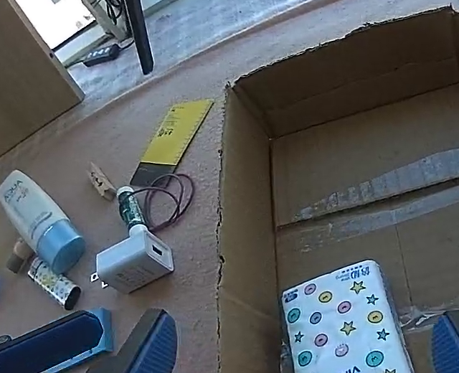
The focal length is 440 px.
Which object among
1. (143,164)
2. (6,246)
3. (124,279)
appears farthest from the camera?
(6,246)

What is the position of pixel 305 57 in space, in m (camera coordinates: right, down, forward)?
(0.048, -0.085, 0.281)

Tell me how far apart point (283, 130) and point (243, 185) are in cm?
7.6

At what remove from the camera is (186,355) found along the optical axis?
0.277 meters

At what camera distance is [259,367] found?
0.705ft

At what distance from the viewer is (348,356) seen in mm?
188

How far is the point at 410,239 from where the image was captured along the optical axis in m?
0.238

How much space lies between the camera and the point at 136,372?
90 millimetres

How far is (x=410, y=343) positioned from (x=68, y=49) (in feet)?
2.137

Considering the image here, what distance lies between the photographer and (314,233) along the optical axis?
27.3 centimetres

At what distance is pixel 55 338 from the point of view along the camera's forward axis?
0.610ft

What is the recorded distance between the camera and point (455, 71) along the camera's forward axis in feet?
0.888

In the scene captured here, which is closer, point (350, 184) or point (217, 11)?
point (350, 184)

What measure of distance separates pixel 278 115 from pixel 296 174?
1.84 inches

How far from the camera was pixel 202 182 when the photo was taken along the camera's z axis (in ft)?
1.167

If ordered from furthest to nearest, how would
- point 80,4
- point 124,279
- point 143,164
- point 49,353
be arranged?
point 80,4 → point 143,164 → point 124,279 → point 49,353

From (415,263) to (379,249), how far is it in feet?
0.079

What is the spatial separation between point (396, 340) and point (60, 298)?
284 millimetres

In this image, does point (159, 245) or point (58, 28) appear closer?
point (159, 245)

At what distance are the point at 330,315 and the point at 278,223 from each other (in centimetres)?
9.3

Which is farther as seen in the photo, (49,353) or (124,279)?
(124,279)

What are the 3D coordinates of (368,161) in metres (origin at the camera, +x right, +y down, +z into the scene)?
(0.091, -0.017, 0.281)

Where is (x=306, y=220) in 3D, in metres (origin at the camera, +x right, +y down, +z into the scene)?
(0.049, 0.022, 0.281)
